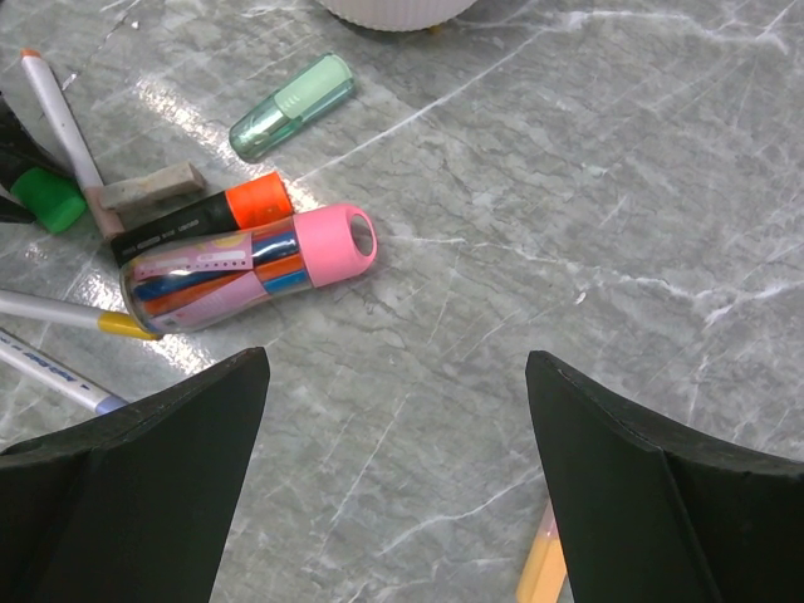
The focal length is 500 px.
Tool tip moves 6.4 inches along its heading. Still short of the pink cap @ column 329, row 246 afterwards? no
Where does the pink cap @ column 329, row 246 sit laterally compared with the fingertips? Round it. left: 4 centimeters
